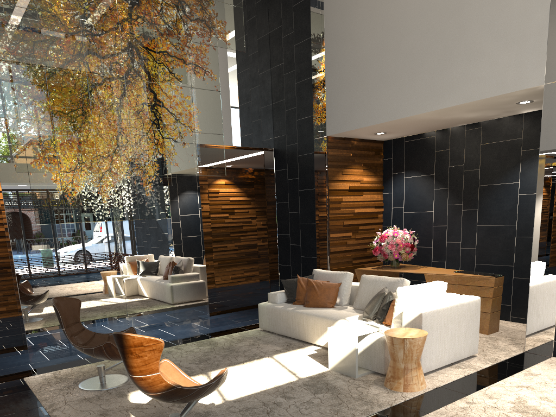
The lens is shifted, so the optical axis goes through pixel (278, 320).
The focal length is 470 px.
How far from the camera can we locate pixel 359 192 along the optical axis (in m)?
7.79

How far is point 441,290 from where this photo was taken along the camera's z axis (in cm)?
498

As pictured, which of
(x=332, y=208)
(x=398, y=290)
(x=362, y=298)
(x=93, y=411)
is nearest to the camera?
(x=93, y=411)

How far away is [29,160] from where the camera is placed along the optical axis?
5265 mm

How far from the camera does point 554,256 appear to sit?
4896mm

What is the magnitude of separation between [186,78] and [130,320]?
138 inches

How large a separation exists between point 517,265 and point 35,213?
6576 mm

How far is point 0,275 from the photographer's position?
28.2 ft

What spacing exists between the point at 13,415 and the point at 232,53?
6.37m

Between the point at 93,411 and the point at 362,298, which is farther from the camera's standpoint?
the point at 362,298

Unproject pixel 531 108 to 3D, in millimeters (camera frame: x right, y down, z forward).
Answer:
(3181, -2658, 5867)

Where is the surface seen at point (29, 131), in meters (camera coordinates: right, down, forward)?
(-2.77, -2.11, 5.23)

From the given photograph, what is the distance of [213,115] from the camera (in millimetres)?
6525

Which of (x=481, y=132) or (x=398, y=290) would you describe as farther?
(x=481, y=132)

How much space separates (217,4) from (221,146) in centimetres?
183

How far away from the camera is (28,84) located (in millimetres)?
5154

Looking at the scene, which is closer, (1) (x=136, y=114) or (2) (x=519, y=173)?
(1) (x=136, y=114)

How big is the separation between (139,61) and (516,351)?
5.71 metres

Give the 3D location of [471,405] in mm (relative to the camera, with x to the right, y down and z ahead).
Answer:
(1619, 706, 3917)

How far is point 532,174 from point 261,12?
5083 millimetres

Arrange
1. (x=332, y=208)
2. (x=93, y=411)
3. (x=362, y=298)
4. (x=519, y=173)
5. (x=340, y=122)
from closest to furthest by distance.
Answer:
(x=93, y=411) → (x=362, y=298) → (x=519, y=173) → (x=340, y=122) → (x=332, y=208)

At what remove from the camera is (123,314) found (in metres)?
7.11

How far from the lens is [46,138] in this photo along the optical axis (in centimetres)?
534
